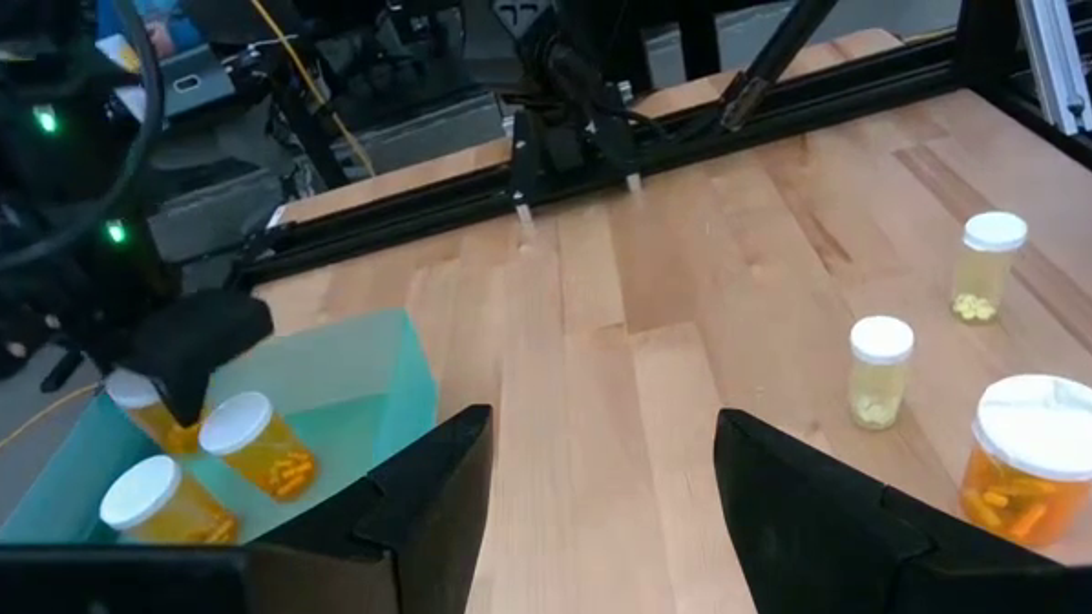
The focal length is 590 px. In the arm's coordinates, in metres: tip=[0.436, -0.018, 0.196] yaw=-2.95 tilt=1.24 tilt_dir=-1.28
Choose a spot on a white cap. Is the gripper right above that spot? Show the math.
White cap: pixel (1049, 426)
Going straight down, the gripper lands: below the image
Error right in the image ≈ 0.147 m
Error up in the image ≈ 0.077 m
Image right, in the arm's axes = (cos(yaw), sin(yaw)) = (cos(-2.95), sin(-2.95)) = (-0.982, -0.190)
Image up, in the arm's axes = (-sin(yaw), cos(yaw)) = (0.190, -0.982)
Move = error right * image right + error up * image up = 0.147 * (-0.982, -0.190) + 0.077 * (0.190, -0.982) = (-0.130, -0.104) m
Goal = tip + move = (0.436, -0.018) + (-0.130, -0.104) = (0.306, -0.122) m
Length of the move = sqrt((-0.130)^2 + (-0.104)^2) = 0.166 m
Lined up (within 0.02 m)? 0.166 >= 0.02, so no
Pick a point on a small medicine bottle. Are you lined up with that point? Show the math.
Small medicine bottle: pixel (882, 335)
Going straight down, the gripper lands: below the image
Error right in the image ≈ 0.114 m
Error up in the image ≈ 0.144 m
Image right, in the arm's axes = (cos(yaw), sin(yaw)) = (cos(-2.95), sin(-2.95)) = (-0.982, -0.190)
Image up, in the arm's axes = (-sin(yaw), cos(yaw)) = (0.190, -0.982)
Move = error right * image right + error up * image up = 0.114 * (-0.982, -0.190) + 0.144 * (0.190, -0.982) = (-0.085, -0.163) m
Goal = tip + move = (0.436, -0.018) + (-0.085, -0.163) = (0.351, -0.181) m
Length of the move = sqrt((-0.085)^2 + (-0.163)^2) = 0.184 m
Lined up (within 0.02 m)? 0.184 >= 0.02, so no
